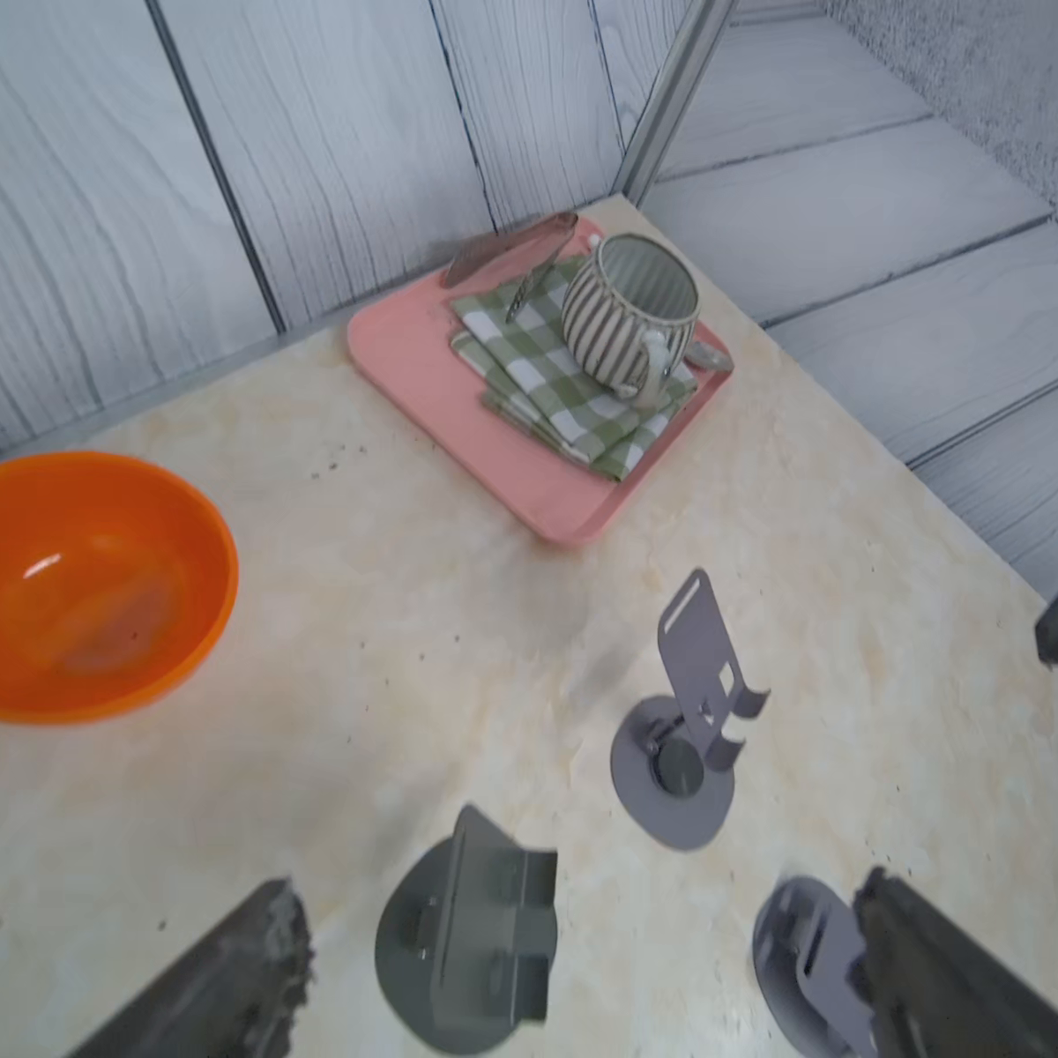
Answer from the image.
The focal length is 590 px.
Which is farther from the spot the photo was taken from, the orange bowl or the striped mug?
A) the striped mug B) the orange bowl
A
How wide does the hand have to open to take the striped mug?
A) 0.092 m B) 0.292 m C) 0.136 m D) 0.199 m
A
Depth to the pink tray, please.
A) 0.194 m B) 0.092 m C) 0.406 m
C
